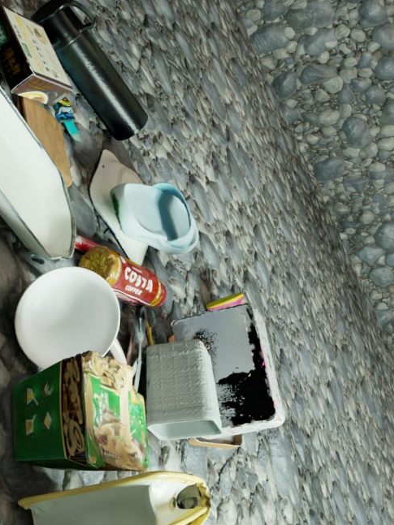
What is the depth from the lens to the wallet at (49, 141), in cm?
101.2
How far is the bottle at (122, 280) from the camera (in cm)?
104.1
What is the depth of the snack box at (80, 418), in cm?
76.1
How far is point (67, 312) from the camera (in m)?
0.801
